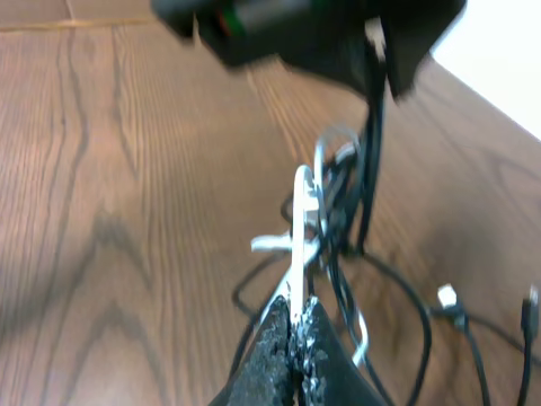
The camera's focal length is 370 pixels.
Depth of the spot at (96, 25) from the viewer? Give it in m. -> 0.679 m
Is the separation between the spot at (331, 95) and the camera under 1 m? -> yes
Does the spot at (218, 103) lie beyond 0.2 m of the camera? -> yes
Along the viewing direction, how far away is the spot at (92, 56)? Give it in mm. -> 600 mm
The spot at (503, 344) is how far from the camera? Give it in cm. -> 29.1 cm
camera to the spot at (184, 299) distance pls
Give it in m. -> 0.313 m
